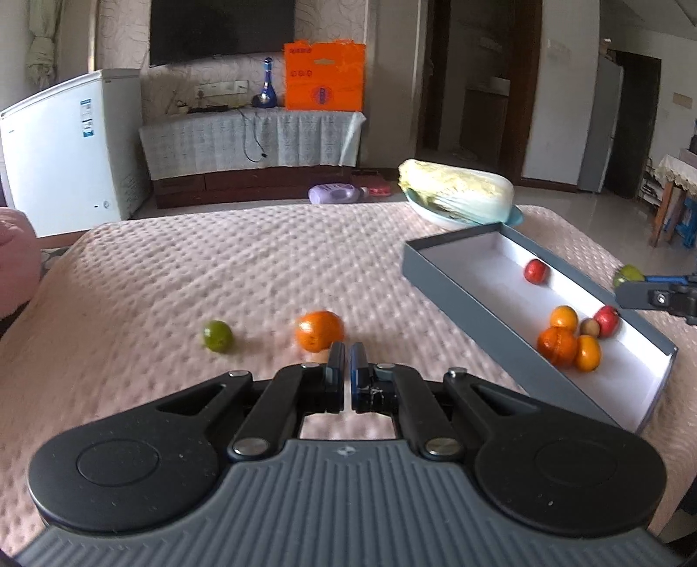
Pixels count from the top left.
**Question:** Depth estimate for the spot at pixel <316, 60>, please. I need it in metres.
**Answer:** Somewhere near 1.390m.

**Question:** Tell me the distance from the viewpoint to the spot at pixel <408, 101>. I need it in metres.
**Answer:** The spot at pixel <408, 101> sits about 1.961m away.

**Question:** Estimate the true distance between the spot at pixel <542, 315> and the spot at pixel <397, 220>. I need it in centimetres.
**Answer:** It's about 26.4cm.

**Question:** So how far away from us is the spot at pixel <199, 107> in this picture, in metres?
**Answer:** Around 1.746m.

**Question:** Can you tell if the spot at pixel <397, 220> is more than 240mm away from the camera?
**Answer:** yes

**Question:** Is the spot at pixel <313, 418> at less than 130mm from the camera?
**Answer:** no

